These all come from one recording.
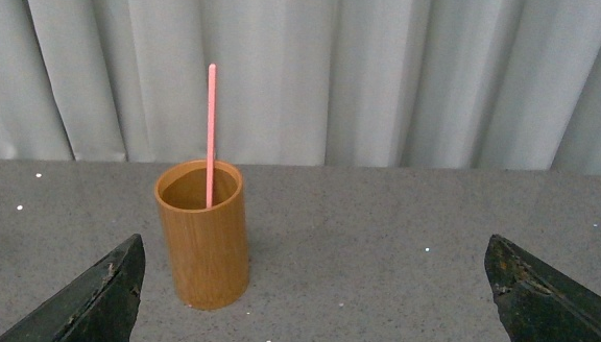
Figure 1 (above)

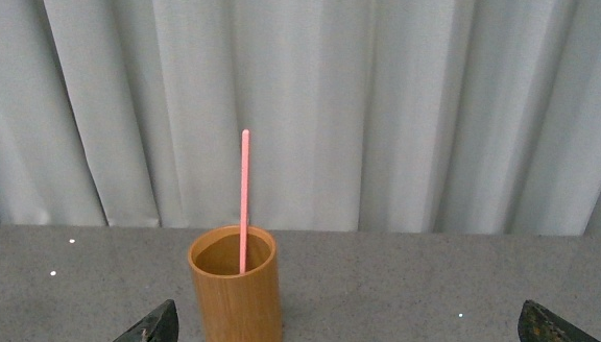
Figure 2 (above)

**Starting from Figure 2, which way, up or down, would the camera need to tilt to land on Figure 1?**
Down

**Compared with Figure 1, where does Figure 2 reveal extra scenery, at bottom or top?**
Top

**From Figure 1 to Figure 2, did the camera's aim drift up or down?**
Up

